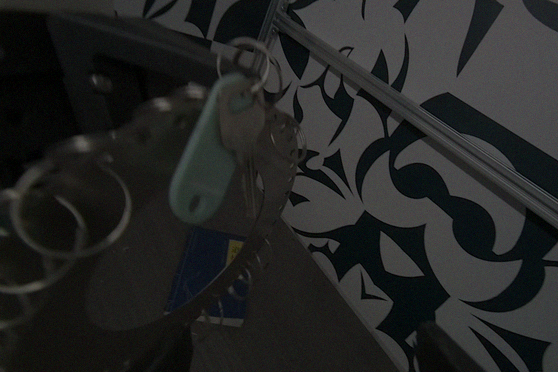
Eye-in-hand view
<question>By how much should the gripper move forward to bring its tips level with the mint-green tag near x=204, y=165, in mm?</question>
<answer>Around 23 mm to go.</answer>
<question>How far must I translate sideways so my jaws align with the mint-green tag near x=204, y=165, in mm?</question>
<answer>Should be 32 mm to the left.</answer>
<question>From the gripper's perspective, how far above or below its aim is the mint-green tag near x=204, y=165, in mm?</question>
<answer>The mint-green tag near x=204, y=165 is 49 mm up.</answer>
